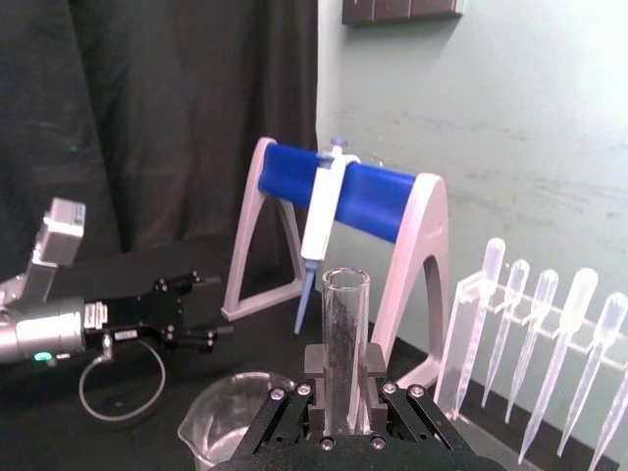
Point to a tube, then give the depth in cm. (343, 335), 14.0 cm
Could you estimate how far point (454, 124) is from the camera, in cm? Approx. 73.9 cm.
